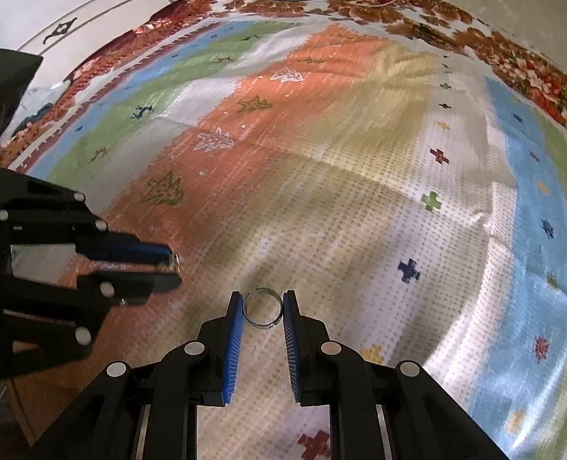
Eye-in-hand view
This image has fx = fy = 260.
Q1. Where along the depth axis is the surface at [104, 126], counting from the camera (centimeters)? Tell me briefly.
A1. From the viewpoint of this photo, the surface at [104, 126] is 27.2cm away.

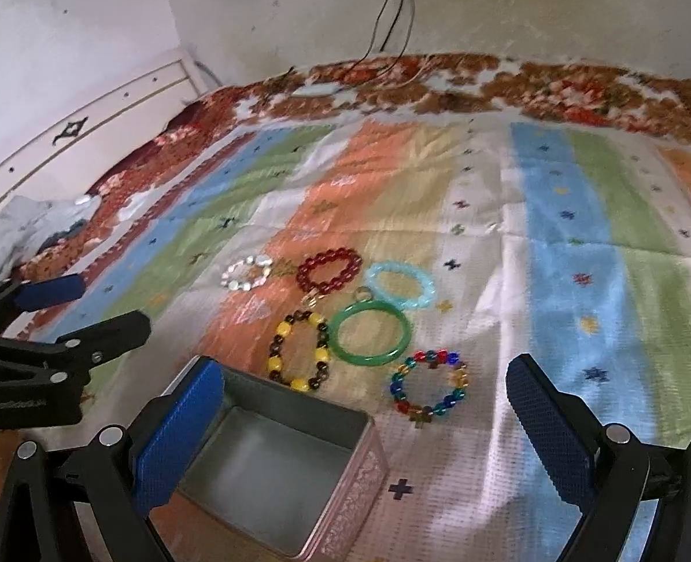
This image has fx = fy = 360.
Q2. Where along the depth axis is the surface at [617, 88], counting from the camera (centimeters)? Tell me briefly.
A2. From the viewpoint of this photo, the surface at [617, 88] is 63.2cm away.

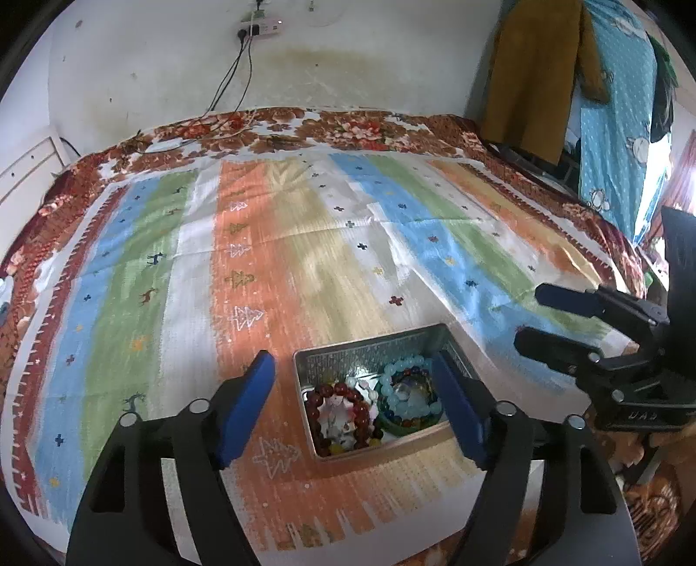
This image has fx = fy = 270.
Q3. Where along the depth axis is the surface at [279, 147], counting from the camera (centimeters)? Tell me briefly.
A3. From the viewpoint of this photo, the surface at [279, 147] is 72.6cm away.

